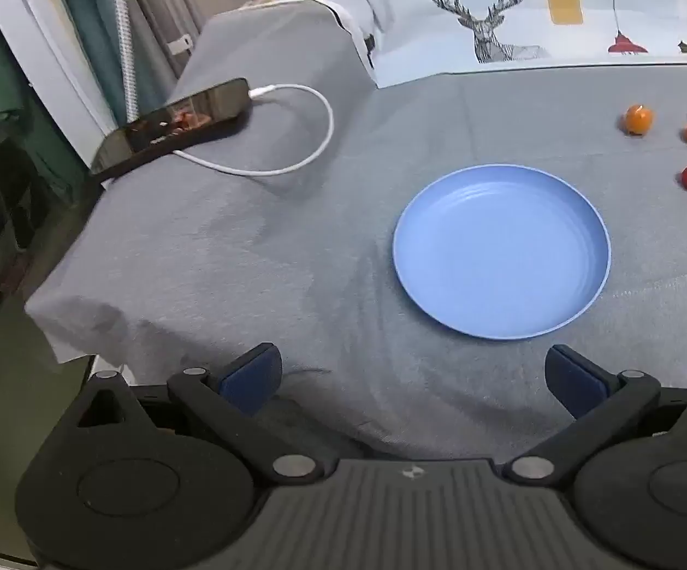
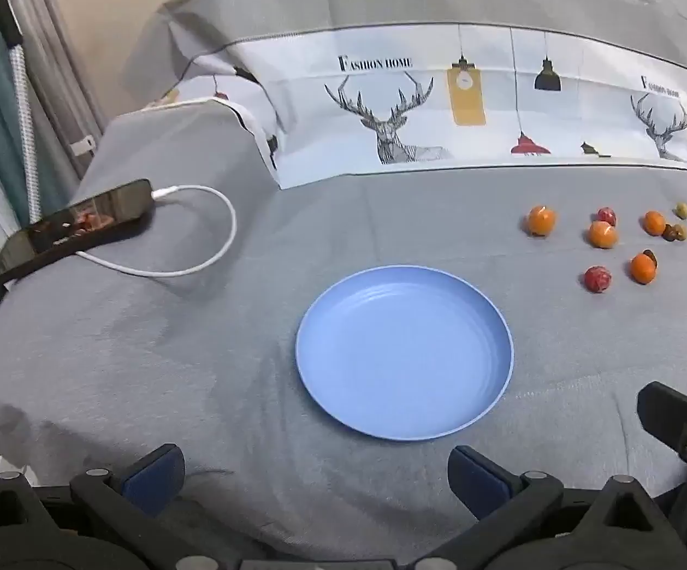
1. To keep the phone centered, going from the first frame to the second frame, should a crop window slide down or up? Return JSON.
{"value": "down"}
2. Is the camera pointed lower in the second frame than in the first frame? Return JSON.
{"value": "no"}
